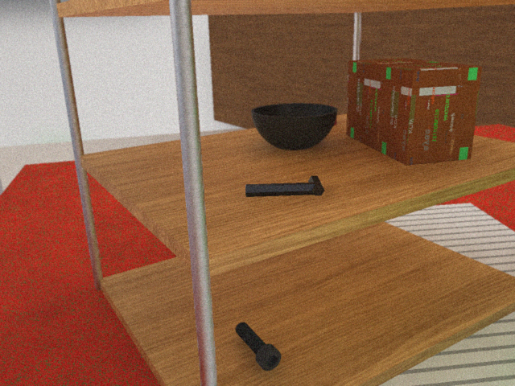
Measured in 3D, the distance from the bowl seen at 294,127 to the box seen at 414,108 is 10.6 cm.
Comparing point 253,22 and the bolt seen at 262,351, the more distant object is point 253,22.
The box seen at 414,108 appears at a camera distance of 39.2 cm.
